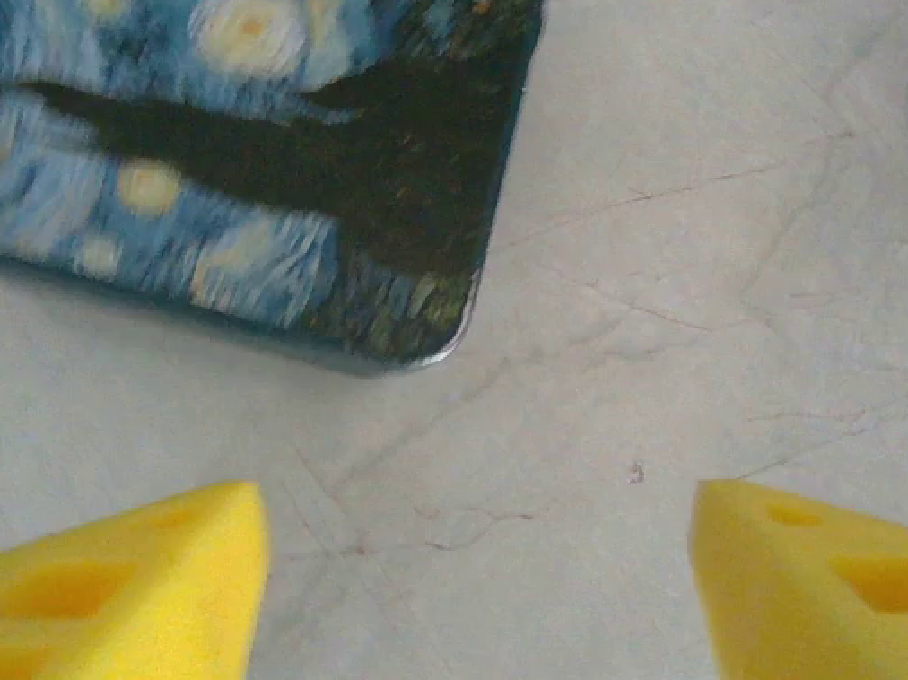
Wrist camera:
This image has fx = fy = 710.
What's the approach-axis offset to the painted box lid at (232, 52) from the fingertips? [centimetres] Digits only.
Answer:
8.2
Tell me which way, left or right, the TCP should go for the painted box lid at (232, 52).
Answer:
left
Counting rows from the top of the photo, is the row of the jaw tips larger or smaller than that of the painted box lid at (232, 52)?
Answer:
larger
